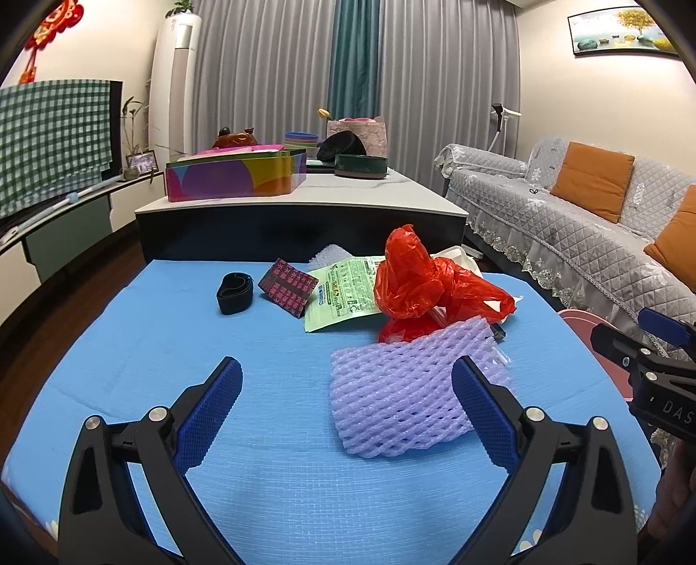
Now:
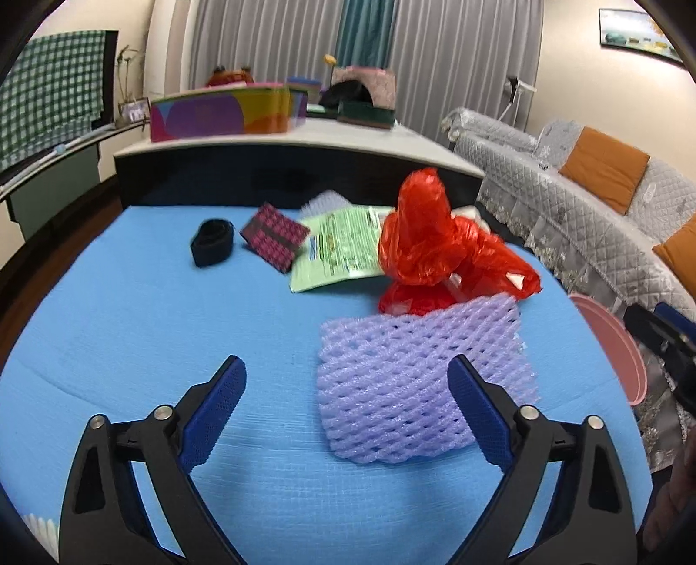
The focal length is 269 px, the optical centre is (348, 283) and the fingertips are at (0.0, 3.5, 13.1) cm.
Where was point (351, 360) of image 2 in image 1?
[355, 376]
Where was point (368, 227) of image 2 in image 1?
[366, 274]
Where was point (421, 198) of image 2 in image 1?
[402, 250]
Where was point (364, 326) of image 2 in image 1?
[364, 352]
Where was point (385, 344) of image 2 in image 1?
[380, 364]
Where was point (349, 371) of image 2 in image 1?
[354, 384]
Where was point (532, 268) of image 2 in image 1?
[507, 292]
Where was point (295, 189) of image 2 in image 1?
[302, 243]
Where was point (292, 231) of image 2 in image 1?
[303, 281]
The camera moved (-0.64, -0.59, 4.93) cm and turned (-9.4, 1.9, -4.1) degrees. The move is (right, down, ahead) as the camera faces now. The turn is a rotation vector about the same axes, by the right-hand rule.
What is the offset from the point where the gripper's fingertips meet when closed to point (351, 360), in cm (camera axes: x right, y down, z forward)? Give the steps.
In image 1: (355, 376)
Lens distortion: too large to triangulate
Estimated depth ≈ 14.6 cm
Right of the camera = (x − centre x) × depth / focal length = (351 − 348) × 14.6 / 269 = 0.2 cm
Down from the camera = (y − centre y) × depth / focal length = (360 − 283) × 14.6 / 269 = 4.2 cm
From the fingertips = (right, down, depth) − fingertips = (0.2, 4.2, 14.6) − (0.0, 3.5, 13.1) = (0.2, 0.7, 1.5) cm
If I closed now, would that point be between the fingertips? maybe
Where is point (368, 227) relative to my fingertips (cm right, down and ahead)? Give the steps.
In image 1: (366, 274)
Lens distortion: small
Without the rotation = (366, 274) rotated by (9.4, -1.9, 4.1) degrees = (360, 230)
Parallax in x = 360 − 368 = -8 px, too small to triangulate
Estimated depth ≈ 27.0 cm
Right of the camera = (x − centre x) × depth / focal length = (368 − 348) × 27.0 / 269 = 2.0 cm
Down from the camera = (y − centre y) × depth / focal length = (227 − 283) × 27.0 / 269 = -5.6 cm
From the fingertips = (right, down, depth) − fingertips = (2.0, -5.6, 27.0) − (0.0, 3.5, 13.1) = (2.0, -9.1, 13.9) cm
If I closed now, would that point be between the fingertips? no
